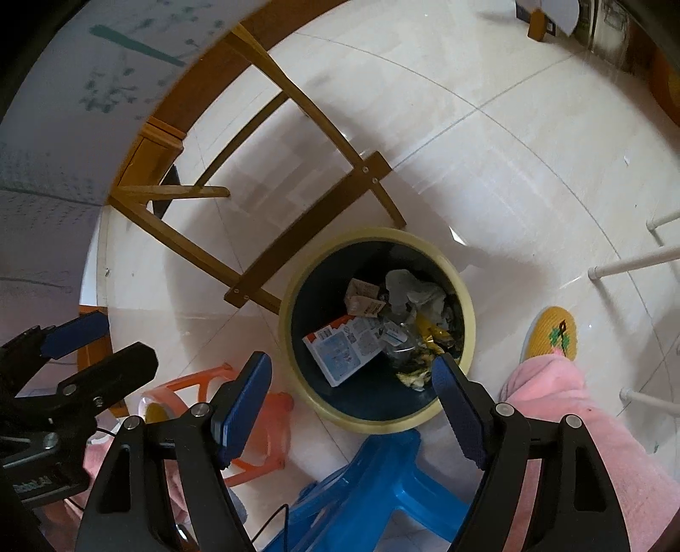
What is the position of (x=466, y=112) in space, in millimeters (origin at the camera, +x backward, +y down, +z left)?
(-505, -457, -294)

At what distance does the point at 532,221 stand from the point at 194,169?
4.722 ft

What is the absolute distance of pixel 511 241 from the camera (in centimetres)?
45.0

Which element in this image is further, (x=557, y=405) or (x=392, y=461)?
(x=392, y=461)

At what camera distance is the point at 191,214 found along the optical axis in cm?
95.7

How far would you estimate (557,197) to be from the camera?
406mm

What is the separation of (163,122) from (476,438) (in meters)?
1.869

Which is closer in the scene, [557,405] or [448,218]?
[557,405]

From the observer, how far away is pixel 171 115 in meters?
1.028

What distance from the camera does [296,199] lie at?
71.5 cm

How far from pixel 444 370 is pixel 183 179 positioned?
4.979 feet

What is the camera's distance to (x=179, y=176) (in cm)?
113.7

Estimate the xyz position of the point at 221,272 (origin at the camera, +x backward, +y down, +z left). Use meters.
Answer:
(-0.491, -0.036, 0.271)

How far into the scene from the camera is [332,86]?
69.2 centimetres

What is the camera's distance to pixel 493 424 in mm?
67

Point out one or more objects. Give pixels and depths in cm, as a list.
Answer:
- small brown box (361,297): 39.3 cm
- orange stool (277,429): 57.6 cm
- blue plastic stool (374,480): 33.5 cm
- yellow wrapper (432,336): 38.1 cm

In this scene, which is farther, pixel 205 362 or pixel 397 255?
pixel 205 362

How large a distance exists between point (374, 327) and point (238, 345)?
516 mm
